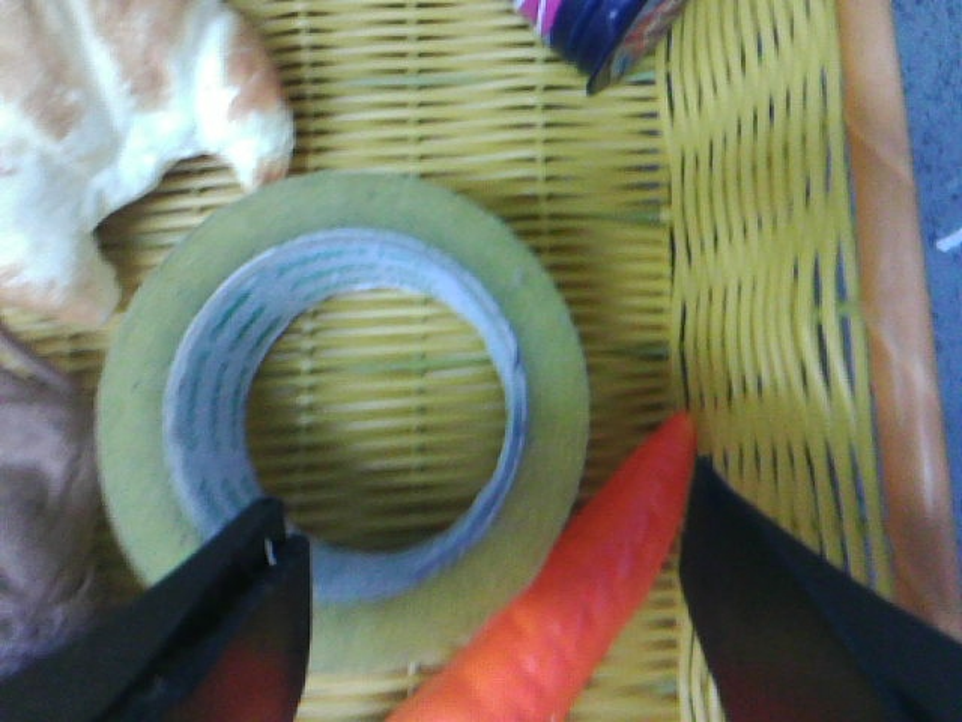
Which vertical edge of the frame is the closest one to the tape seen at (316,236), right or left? Left.
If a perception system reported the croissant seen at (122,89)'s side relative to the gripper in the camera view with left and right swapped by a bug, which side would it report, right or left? Right.
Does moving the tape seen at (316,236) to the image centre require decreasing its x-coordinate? No.
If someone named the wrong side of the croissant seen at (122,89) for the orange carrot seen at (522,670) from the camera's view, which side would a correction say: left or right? Right.
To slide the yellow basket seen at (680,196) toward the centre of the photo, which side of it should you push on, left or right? Right.
